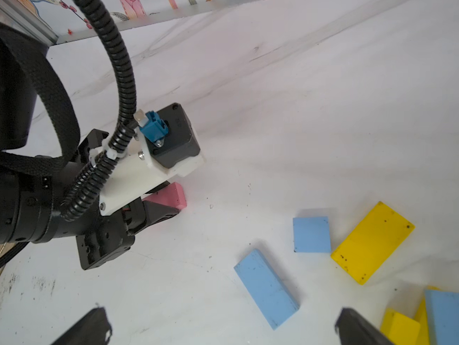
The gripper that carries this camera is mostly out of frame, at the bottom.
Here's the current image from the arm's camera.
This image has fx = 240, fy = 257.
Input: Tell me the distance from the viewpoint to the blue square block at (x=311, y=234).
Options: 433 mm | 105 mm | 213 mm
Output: 213 mm
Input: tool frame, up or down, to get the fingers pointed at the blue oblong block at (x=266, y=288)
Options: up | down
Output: down
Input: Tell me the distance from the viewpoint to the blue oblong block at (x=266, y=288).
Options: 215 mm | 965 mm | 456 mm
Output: 215 mm
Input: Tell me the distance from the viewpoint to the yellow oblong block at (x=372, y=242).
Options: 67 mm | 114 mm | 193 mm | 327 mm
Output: 193 mm
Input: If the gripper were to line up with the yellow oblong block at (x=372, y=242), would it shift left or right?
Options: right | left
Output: right
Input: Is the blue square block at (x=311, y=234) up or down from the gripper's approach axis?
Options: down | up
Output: down
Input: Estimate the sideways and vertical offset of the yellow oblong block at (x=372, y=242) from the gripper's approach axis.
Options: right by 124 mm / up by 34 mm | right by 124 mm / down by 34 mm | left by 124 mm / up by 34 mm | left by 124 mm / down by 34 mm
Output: right by 124 mm / down by 34 mm
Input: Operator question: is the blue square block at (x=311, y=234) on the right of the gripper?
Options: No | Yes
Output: Yes
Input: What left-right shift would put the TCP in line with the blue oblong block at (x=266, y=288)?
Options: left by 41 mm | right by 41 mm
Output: right by 41 mm
